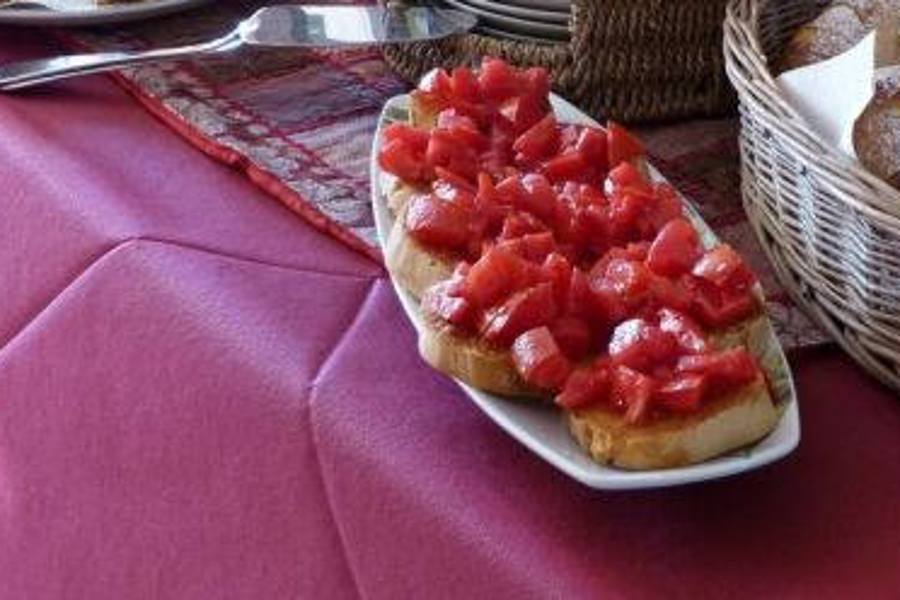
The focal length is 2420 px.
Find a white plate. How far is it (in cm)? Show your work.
Position in the image: (545, 417)
Opposite edges: (371, 194), (729, 475)
Size in the image = sqrt((729 - 371)**2 + (475 - 194)**2) = 455 px
Real size ~ 20.5 cm
Depth = focal length * real size / size in the image = 2420 * 20.5 / 455 = 109.0 cm
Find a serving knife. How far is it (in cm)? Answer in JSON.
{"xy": [255, 35], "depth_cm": 141.4}
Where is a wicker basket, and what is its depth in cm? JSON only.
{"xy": [608, 13], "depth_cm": 136.2}
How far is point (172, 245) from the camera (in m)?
1.248
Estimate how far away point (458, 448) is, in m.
1.120
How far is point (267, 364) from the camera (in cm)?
117.0
